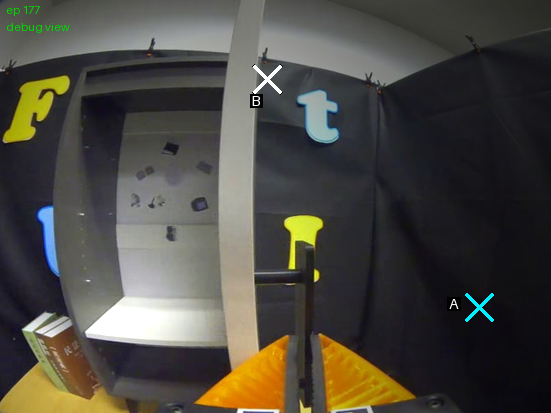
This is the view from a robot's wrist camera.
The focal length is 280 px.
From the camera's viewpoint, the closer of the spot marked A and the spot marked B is the spot marked A.
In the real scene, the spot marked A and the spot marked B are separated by 1107 millimetres, point to point.
